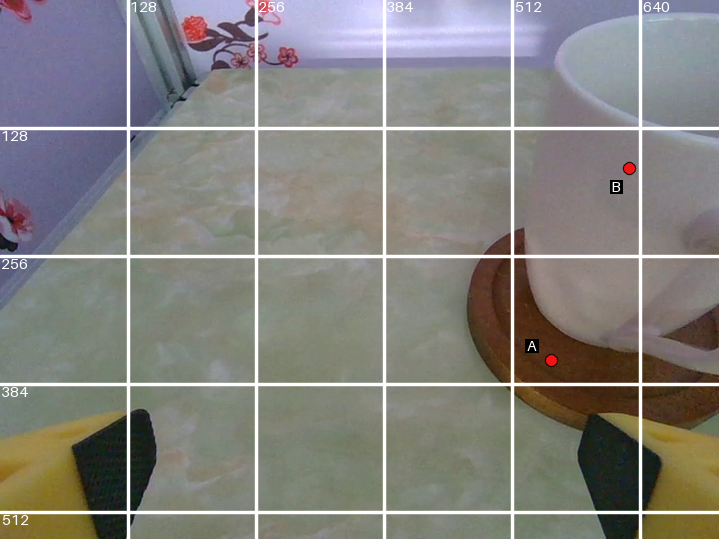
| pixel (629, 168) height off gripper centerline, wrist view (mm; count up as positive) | +41 |
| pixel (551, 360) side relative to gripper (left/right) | right |
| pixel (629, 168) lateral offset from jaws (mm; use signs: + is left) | -66 |
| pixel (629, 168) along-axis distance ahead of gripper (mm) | 41 |
